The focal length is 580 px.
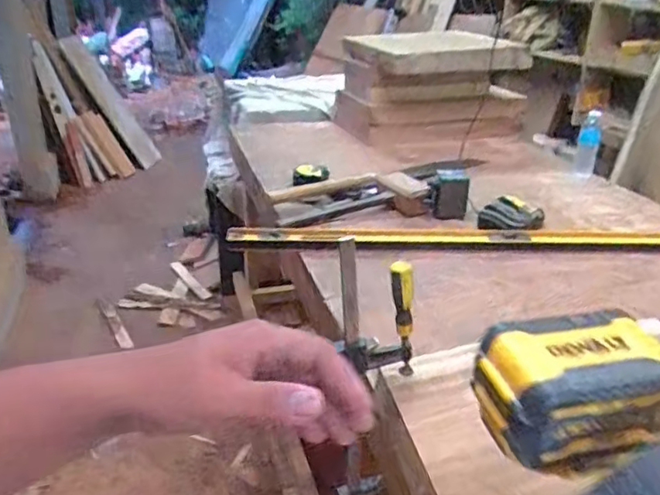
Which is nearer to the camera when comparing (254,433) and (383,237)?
(383,237)

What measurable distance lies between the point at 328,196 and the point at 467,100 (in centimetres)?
70.8

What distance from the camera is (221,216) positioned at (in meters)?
2.803

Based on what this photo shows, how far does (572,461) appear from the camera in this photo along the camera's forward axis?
1.348 ft

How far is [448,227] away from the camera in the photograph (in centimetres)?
130.9

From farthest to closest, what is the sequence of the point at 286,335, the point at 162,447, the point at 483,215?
1. the point at 162,447
2. the point at 483,215
3. the point at 286,335

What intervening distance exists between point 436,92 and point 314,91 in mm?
642

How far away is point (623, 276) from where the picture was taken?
44.01 inches

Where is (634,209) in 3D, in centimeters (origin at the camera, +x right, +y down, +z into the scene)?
(76.2, -9.6, 146.6)

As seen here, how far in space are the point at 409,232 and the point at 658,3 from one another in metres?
1.737

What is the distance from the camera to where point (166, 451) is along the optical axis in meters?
1.753

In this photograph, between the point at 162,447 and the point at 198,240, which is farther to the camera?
the point at 198,240

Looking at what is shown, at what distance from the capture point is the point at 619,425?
1.313ft

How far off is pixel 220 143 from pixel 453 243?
1.644 m

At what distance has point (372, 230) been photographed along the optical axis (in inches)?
50.28

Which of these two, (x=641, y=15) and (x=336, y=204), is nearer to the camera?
(x=336, y=204)

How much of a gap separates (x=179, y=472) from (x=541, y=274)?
3.931ft

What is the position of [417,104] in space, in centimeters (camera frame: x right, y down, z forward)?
(27.9, -45.5, 186.5)

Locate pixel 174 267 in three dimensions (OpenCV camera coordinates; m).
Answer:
(-0.745, 0.094, 2.795)

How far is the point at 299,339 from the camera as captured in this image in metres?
0.349

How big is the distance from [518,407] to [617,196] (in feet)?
4.199

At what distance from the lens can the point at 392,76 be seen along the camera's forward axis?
1737mm

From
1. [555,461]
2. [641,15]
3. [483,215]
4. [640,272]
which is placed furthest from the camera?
[641,15]
